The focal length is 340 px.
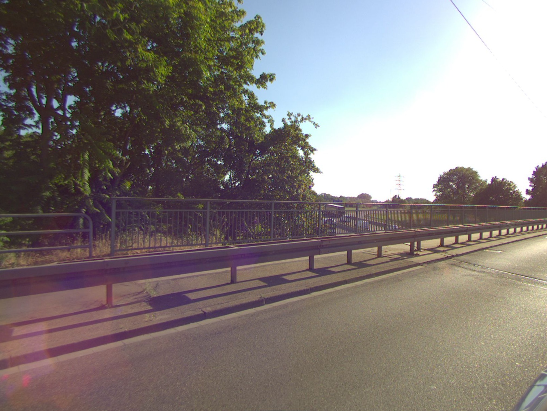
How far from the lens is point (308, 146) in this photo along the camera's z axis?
13.9m

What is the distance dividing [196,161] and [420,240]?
995 cm

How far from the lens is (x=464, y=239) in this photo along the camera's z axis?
42.4ft

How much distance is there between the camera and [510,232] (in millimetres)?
16195

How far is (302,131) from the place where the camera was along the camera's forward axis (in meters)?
14.5

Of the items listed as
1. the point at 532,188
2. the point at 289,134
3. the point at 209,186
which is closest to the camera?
the point at 209,186

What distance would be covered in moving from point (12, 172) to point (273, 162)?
1015 cm

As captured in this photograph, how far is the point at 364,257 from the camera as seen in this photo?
8.47 metres

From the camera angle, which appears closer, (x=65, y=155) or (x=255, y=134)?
(x=65, y=155)

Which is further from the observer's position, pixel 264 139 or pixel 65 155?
pixel 264 139

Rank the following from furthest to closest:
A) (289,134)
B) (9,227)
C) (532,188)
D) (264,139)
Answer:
(532,188)
(264,139)
(289,134)
(9,227)

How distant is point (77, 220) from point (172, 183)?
11.9 feet

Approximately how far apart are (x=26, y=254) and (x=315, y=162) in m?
10.6

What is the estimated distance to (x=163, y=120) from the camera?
8.91 meters

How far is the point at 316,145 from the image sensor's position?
13.9 meters

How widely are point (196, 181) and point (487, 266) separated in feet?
35.0

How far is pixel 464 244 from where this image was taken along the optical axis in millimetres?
11466

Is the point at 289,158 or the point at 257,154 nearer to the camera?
the point at 257,154

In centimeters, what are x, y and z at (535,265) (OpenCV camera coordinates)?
(644, 142, 826)

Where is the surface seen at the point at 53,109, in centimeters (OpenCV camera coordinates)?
(-620, -260, 965)

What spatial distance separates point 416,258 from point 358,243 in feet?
6.62

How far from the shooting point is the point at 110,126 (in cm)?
936

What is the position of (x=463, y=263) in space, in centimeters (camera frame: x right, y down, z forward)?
(485, 142, 858)
